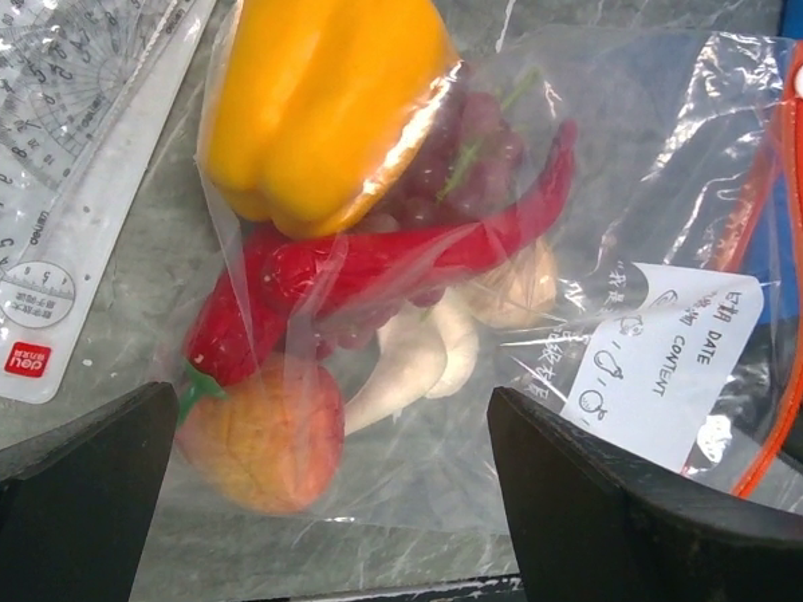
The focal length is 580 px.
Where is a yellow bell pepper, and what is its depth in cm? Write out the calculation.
Pixel: (325, 90)
Edges: (221, 60), (420, 144)
Size in pixels = sqrt((420 - 221)^2 + (144 - 60)^2) = 216 px
Actual size ≈ 6.3 cm
Distance from the camera = focal length * actual size / size in pixels = 580 * 6.3 / 216 = 16.9 cm
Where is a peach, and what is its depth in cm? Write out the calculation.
Pixel: (262, 435)
Edges: (218, 489), (330, 377)
Size in pixels = sqrt((330 - 218)^2 + (489 - 377)^2) = 158 px
Actual size ≈ 5.8 cm
Distance from the camera = focal length * actual size / size in pixels = 580 * 5.8 / 158 = 21.3 cm
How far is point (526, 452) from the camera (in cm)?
11.8
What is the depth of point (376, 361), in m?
0.25
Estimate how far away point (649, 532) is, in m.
0.07
